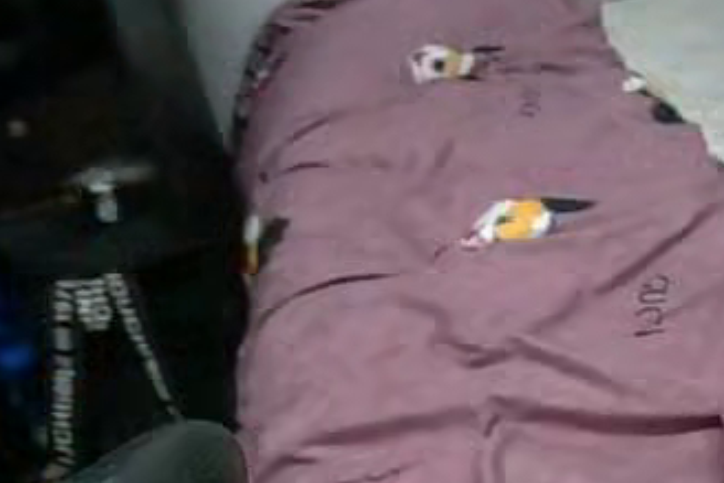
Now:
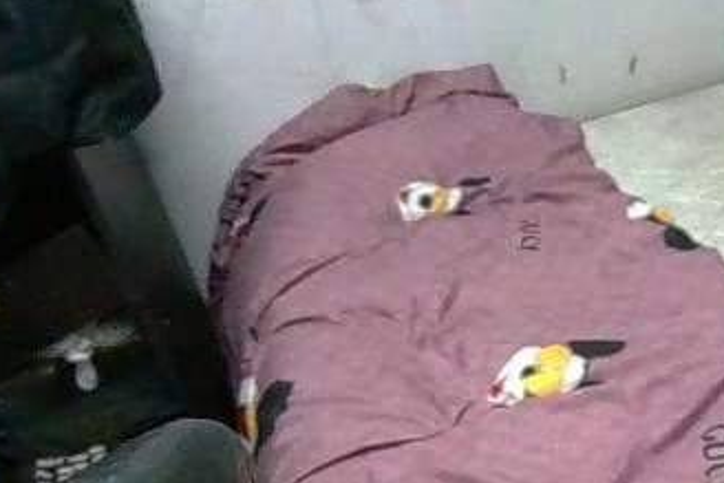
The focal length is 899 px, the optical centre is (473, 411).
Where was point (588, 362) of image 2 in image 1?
[556, 216]
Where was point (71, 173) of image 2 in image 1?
[101, 6]
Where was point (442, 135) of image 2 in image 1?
[463, 1]
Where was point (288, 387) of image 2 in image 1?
[285, 222]
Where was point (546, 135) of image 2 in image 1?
[564, 9]
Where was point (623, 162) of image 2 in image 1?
[636, 40]
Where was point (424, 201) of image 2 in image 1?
[437, 65]
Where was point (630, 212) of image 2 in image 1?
[625, 86]
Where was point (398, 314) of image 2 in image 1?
[395, 166]
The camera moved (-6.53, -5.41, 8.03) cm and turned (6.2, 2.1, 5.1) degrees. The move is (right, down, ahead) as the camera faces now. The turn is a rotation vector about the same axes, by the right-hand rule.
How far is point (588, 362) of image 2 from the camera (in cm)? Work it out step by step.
In image 1: (556, 216)
Lens distortion: small
Corrected for the turn = (556, 216) rotated by (-6.2, -2.1, -5.1) degrees = (509, 311)
Shift in x = 509 - 588 = -79 px
Pixels from centre = 509 - 473 = 36 px
Depth = (focal length · move right - pixels from centre · move ahead) / shift = (899 · (-6.53) - 36 · 8.03) / (-79) = (-5870.47 - 289.08) / (-79) = -6159.55 / (-79) = 78.0 cm
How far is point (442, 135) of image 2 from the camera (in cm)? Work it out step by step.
In image 1: (463, 1)
Lens distortion: small
Corrected for the turn = (463, 1) rotated by (-6.2, -2.1, -5.1) degrees = (400, 117)
Shift in x = 400 - 442 = -42 px
Pixels from centre = 400 - 473 = -73 px
Depth = (focal length · move right - pixels from centre · move ahead) / shift = (899 · (-6.53) - (-73) · 8.03) / (-42) = (-5870.47 - (-586.19)) / (-42) = -5284.28 / (-42) = 125.8 cm
